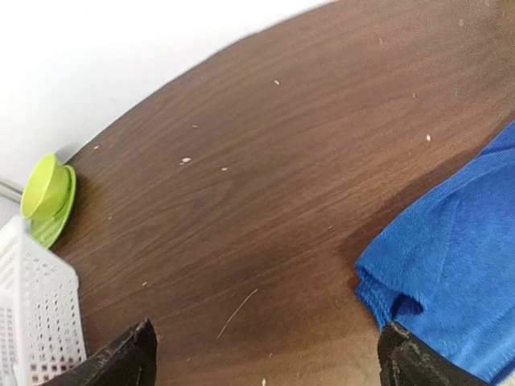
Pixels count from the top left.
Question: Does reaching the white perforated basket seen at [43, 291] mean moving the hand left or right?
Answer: left

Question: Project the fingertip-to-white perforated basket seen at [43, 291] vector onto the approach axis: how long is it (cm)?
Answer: 8.8 centimetres

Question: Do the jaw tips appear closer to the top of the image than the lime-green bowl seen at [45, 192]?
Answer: no

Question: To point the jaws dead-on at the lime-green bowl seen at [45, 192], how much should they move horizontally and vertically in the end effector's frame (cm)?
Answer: 31.6 centimetres to the left and 2.6 centimetres down

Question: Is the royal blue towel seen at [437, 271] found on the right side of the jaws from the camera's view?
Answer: yes

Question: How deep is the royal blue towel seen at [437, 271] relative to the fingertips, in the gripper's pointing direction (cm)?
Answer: 5.7 centimetres

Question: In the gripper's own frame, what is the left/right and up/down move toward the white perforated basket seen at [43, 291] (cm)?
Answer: 23.7 centimetres to the left and 8.8 centimetres down

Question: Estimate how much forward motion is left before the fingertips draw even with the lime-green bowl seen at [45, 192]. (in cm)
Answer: 21.3 centimetres

